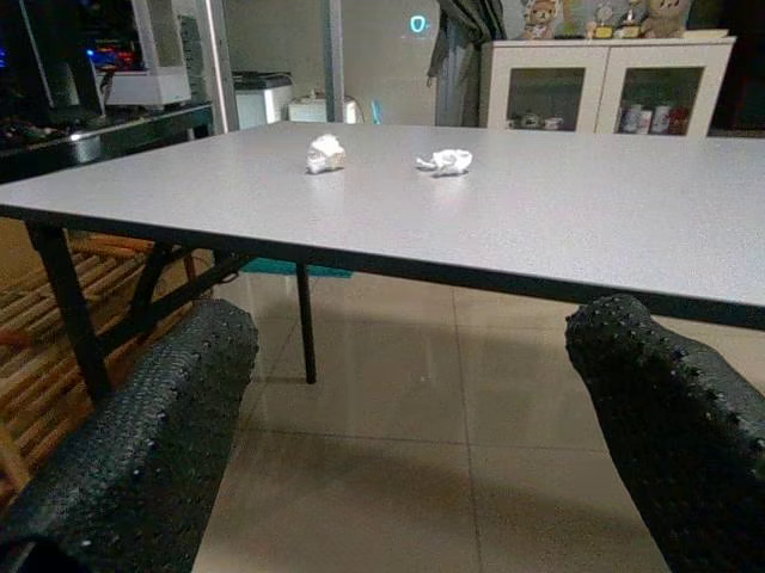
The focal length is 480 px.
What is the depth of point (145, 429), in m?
0.062
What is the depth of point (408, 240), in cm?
39.0
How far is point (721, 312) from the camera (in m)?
0.295
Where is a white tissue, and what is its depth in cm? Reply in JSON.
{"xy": [325, 152], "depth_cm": 61.7}
